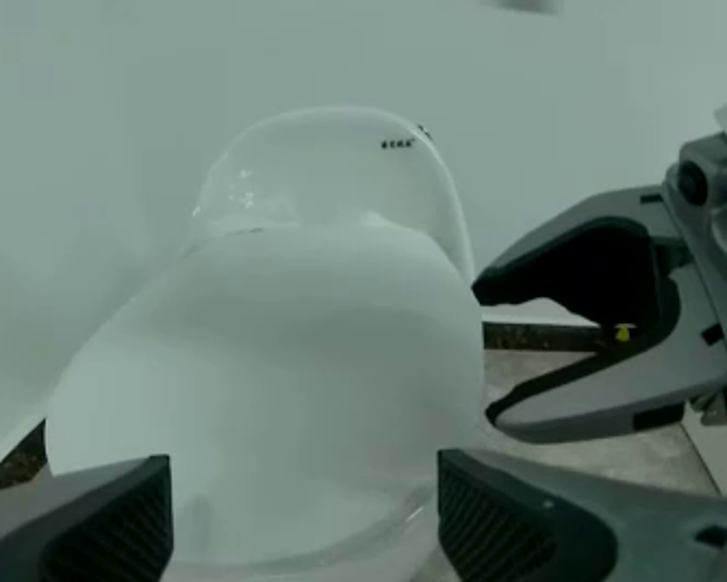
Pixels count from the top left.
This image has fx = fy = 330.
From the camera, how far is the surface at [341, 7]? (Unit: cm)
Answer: 61.8 cm.
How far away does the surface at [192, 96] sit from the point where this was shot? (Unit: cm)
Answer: 73.3 cm.
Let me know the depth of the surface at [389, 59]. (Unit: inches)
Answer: 26.2 in.
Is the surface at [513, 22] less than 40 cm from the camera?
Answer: No.
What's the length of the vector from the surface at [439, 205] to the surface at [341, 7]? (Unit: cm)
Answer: 56.8 cm.
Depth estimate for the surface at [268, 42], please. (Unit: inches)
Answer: 26.1 in.
